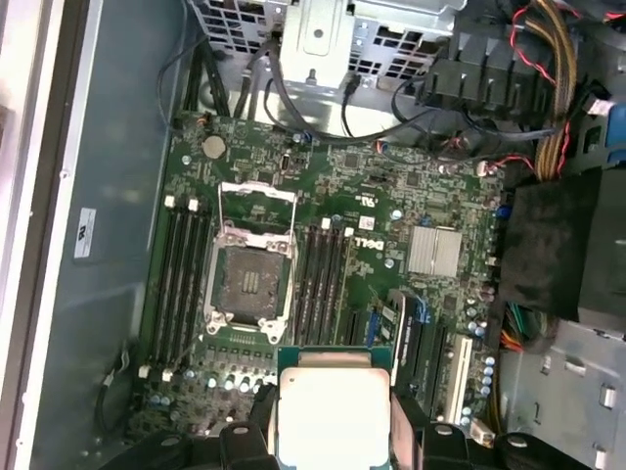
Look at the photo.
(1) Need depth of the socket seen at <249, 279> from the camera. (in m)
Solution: 0.347 meters
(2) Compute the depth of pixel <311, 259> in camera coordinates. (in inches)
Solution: 13.7 inches
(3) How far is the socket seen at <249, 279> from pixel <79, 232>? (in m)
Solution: 0.150 meters
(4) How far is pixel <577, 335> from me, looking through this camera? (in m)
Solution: 0.275 meters
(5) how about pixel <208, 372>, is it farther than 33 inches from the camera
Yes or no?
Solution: No
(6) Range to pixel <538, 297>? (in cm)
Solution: 27.8 centimeters
